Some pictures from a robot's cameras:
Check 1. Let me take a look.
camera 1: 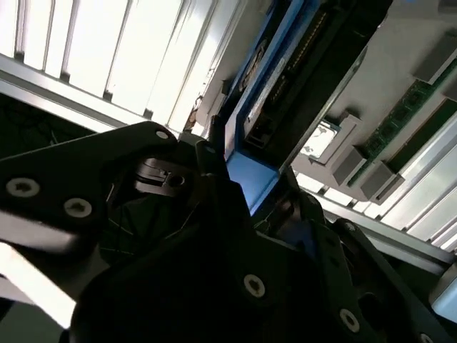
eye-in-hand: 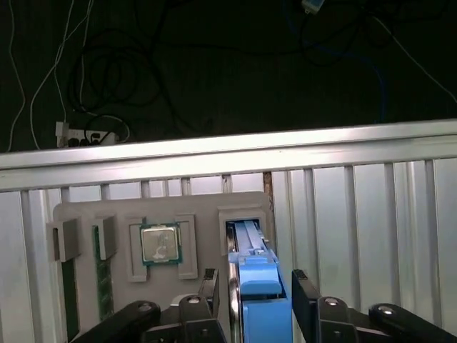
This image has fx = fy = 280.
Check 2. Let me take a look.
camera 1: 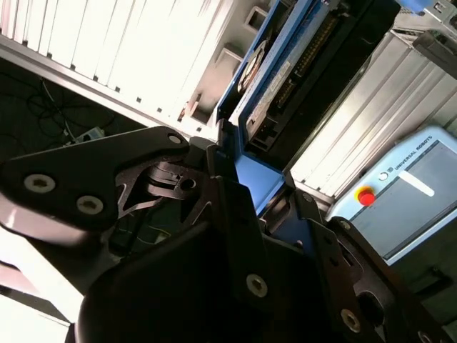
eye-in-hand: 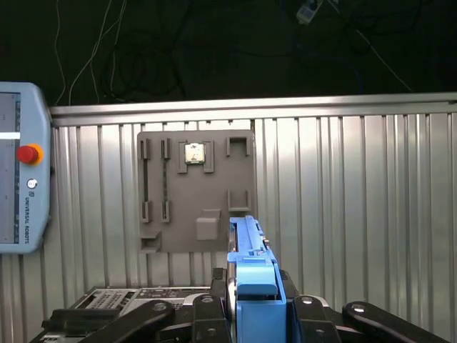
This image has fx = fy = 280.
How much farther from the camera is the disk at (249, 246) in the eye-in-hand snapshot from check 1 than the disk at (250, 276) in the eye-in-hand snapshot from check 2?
43 mm

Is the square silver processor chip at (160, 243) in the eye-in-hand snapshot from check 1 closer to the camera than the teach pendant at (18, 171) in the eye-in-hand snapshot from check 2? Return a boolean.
true

